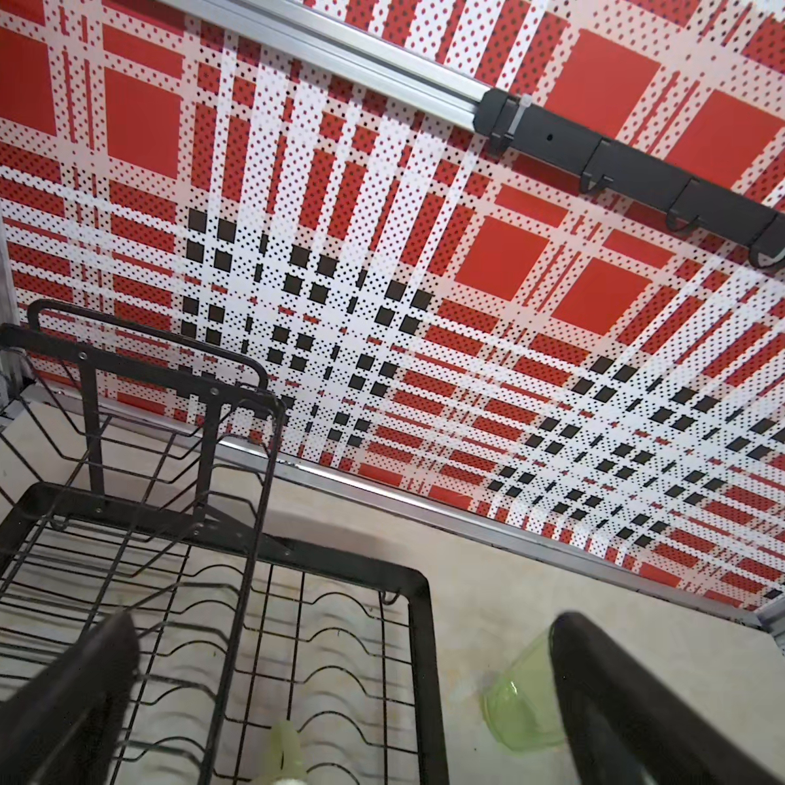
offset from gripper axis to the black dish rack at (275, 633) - 65 mm left / 314 mm down
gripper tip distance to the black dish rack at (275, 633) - 392 mm
